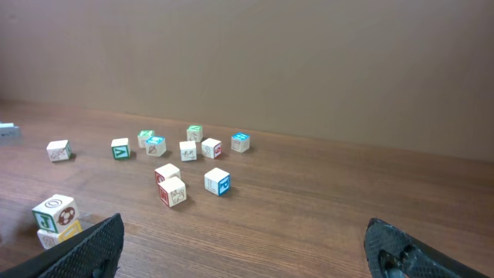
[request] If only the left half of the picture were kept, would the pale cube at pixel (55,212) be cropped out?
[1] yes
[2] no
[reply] [2]
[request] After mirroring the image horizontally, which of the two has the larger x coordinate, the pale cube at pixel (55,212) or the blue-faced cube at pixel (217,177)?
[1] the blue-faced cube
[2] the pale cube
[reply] [2]
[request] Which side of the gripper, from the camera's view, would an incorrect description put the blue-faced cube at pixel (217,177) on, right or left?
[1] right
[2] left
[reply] [1]
